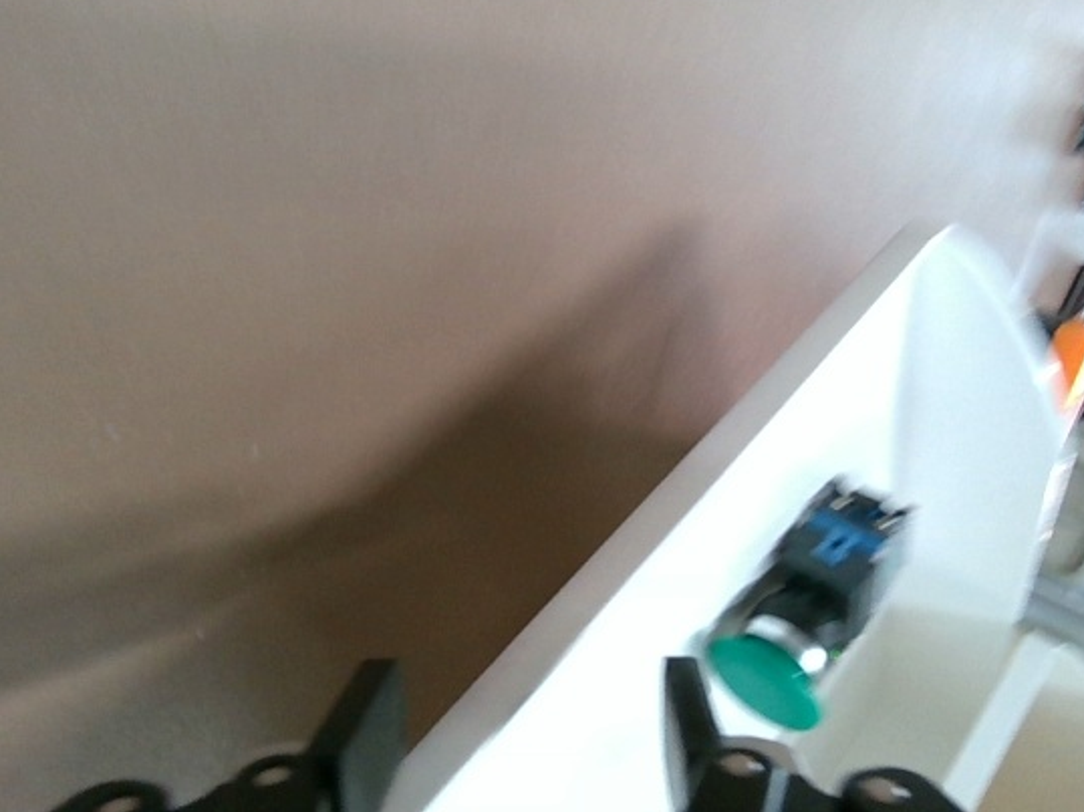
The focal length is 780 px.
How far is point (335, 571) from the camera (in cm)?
22.3
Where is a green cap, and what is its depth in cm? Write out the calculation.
Pixel: (752, 665)
Endpoints: (726, 639), (812, 726)
Size in the image = sqrt((812 - 726)**2 + (726 - 639)**2) = 122 px
True size ~ 3.8 cm
Depth = focal length * true size / size in the image = 780 * 3.8 / 122 = 24.3 cm
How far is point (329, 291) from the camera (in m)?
0.19
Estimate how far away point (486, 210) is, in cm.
21.2
